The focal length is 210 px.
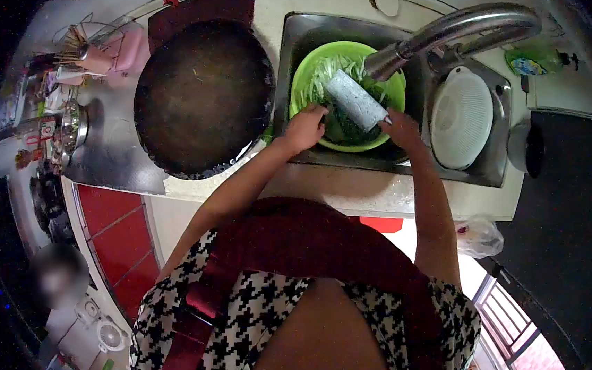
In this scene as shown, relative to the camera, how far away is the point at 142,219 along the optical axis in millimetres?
1206

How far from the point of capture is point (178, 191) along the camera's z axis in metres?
0.513

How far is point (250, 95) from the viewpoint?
1.323ft

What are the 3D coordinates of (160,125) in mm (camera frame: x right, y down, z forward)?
(-332, -145, 428)

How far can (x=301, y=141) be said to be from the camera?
40.1 cm

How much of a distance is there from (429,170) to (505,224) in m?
0.508

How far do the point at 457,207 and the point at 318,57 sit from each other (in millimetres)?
583

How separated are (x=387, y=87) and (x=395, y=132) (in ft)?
0.621

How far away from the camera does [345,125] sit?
0.540 meters

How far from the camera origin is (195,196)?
509 mm

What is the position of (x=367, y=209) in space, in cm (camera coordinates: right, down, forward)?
(17.0, 5.8, 48.9)

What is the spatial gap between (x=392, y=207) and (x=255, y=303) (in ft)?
1.391

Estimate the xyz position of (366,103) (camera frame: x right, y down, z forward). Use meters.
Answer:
(0.176, -0.207, 0.490)

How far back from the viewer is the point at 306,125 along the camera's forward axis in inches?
16.38

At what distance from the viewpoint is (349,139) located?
21.51 inches

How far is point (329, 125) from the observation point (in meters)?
0.558
